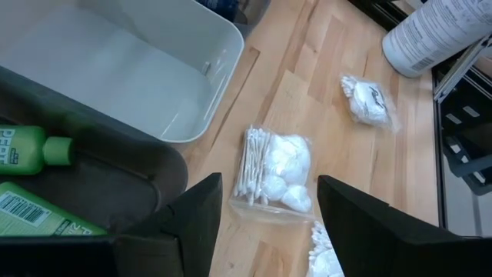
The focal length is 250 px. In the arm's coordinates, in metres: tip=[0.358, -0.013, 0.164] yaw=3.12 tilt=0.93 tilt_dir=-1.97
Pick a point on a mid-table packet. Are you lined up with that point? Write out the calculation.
Mid-table packet: at (274, 169)
Where the gripper would land if lowered vertically: (188, 230)
Offset right in the picture ≈ 0.081 m
Offset up in the picture ≈ 0.065 m
Picture right, in the arm's axes = (cos(yaw), sin(yaw)) = (cos(3.12), sin(3.12)) = (-1.000, 0.022)
Picture up, in the arm's axes = (-sin(yaw), cos(yaw)) = (-0.022, -1.000)
Move = offset right × picture right + offset up × picture up = 0.081 × (-1.000, 0.022) + 0.065 × (-0.022, -1.000) = (-0.082, -0.063) m
Target = tip + move = (0.358, -0.013) + (-0.082, -0.063) = (0.276, -0.076) m
Distance to move = √((-0.082)² + (-0.063)²) = 0.103 m
Lined up (within 0.02 m)? 0.103 ≥ 0.02, so no
